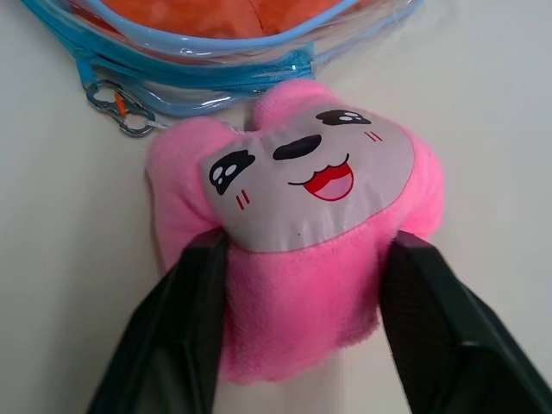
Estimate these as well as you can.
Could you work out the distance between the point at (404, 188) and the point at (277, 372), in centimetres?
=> It's about 5.6 cm.
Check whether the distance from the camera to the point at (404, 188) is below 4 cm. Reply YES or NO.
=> NO.
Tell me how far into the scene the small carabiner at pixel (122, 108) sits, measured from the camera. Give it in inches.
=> Approximately 6.0 in.
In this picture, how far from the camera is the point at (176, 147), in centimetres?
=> 11.6 cm, roughly.
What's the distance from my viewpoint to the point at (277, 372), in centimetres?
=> Roughly 8.4 cm from the viewpoint.
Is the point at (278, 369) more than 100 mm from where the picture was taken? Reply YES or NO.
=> NO.
